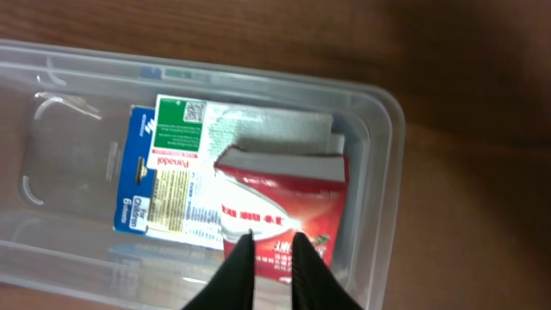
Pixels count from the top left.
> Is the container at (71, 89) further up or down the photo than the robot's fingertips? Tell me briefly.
In the photo, the container at (71, 89) appears further up.
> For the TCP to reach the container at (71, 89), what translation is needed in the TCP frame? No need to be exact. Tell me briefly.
0.19m to the left, 0.02m up and 0.19m forward from the fingertips.
